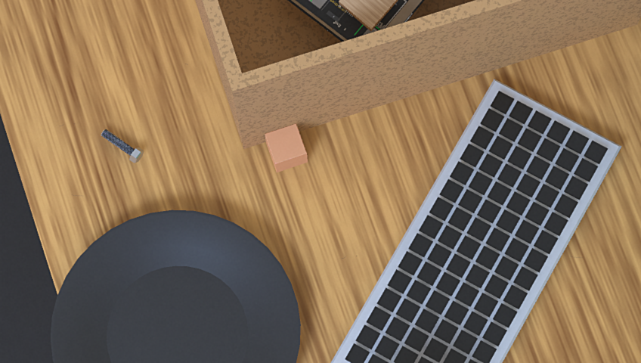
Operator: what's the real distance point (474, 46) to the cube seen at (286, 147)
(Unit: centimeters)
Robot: 19cm
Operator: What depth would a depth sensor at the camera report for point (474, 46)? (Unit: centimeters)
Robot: 171cm
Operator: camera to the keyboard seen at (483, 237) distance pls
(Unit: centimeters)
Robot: 174cm
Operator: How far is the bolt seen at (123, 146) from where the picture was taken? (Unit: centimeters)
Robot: 177cm
